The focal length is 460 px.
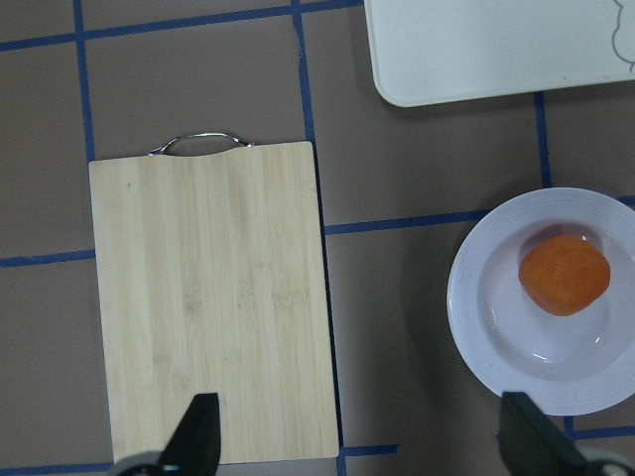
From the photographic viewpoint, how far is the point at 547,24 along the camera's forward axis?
0.47 m

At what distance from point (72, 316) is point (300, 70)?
363mm

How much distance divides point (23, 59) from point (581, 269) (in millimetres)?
609

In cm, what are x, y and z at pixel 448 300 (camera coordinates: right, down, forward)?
(12.6, 6.0, 45.0)

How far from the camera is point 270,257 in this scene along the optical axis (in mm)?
484

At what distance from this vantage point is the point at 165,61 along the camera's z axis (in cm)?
49.5

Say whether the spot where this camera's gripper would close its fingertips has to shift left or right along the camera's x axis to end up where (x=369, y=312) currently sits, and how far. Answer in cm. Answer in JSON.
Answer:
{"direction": "right", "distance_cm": 4.0}

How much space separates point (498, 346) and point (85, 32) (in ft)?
1.80

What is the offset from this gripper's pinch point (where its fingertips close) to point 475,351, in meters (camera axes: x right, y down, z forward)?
(0.140, 0.052, 0.291)

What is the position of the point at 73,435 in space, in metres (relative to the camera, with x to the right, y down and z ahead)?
(-0.271, 0.216, 0.505)

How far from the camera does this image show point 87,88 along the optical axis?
0.50 metres

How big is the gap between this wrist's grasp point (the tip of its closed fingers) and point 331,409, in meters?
0.34

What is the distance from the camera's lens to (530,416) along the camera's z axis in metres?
0.13

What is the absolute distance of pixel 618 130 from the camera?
473 mm

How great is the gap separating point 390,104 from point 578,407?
14.04 inches

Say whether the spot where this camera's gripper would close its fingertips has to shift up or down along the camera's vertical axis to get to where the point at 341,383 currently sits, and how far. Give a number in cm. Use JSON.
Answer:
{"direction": "down", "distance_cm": 9.5}

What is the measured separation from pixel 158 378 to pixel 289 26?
0.40m

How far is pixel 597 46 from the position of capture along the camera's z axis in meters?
0.47

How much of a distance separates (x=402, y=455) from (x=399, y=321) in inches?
5.59

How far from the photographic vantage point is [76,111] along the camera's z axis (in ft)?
1.64

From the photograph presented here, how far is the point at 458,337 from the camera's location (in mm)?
450

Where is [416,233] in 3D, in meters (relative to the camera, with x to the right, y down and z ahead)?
(0.101, -0.007, 0.485)
